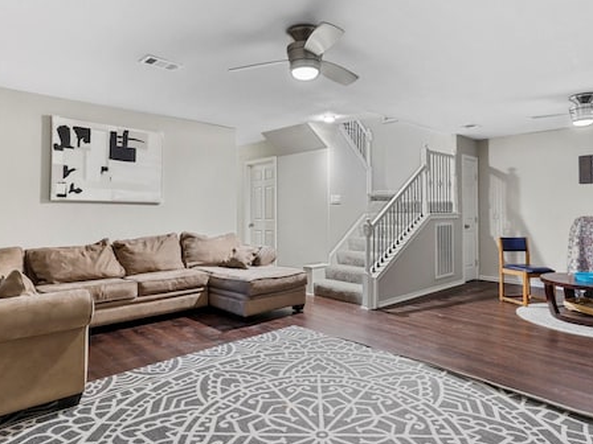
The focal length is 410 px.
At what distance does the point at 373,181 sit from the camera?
6.94 m

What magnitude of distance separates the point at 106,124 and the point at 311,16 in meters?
3.25

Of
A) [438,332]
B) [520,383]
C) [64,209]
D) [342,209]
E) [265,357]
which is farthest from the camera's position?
[342,209]

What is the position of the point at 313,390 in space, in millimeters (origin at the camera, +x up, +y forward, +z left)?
(-1074, 2636, -108)

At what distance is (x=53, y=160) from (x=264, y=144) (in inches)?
152

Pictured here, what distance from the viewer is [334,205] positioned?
665 cm

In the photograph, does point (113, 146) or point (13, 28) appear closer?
point (13, 28)

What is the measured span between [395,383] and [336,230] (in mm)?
4022

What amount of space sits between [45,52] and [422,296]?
16.4ft

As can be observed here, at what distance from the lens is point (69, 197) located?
14.9 feet

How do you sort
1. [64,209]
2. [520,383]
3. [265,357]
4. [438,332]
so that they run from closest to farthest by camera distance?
[520,383] → [265,357] → [438,332] → [64,209]

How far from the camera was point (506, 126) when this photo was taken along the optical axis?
19.2 feet

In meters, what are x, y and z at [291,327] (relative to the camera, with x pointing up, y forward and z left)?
(-1.05, 4.10, 0.04)

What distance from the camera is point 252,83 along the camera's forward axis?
4.07 meters

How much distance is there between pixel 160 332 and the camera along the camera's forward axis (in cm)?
397

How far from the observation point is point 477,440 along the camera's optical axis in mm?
2048

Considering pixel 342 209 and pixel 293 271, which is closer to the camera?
pixel 293 271

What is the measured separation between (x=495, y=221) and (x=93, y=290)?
605 cm

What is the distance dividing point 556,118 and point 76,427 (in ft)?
19.7

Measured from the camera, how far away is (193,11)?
8.39 ft

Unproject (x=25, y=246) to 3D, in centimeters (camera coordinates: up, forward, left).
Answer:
(-25, 434, 285)

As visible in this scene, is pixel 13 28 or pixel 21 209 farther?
pixel 21 209

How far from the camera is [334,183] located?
6645 millimetres
